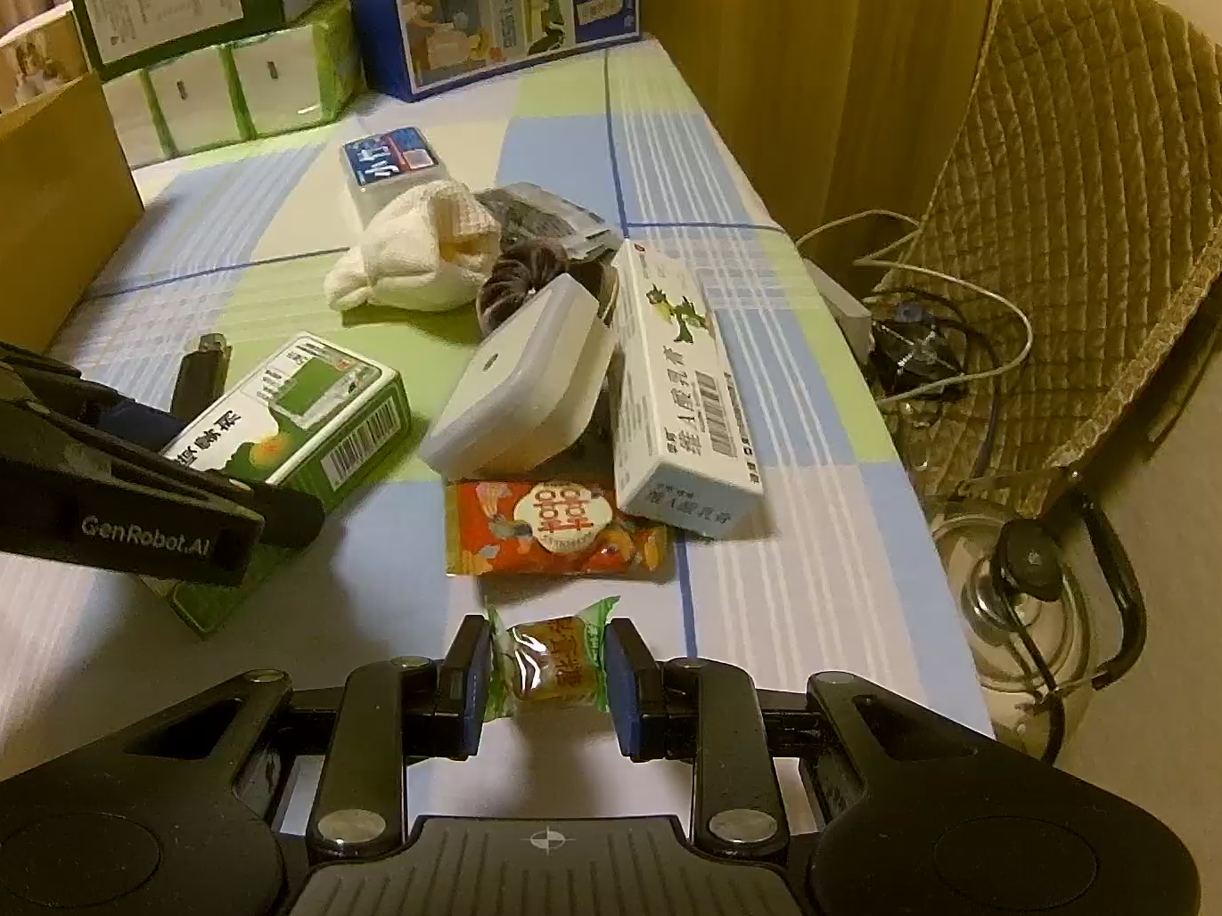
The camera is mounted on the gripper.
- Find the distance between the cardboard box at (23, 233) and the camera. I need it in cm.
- 28.9 cm
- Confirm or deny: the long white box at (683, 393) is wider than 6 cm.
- no
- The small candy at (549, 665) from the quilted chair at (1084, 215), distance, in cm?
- 67.8 cm
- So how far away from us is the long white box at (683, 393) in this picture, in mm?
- 212 mm
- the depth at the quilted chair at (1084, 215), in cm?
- 45.5 cm
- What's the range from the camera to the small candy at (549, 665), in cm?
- 14.0 cm
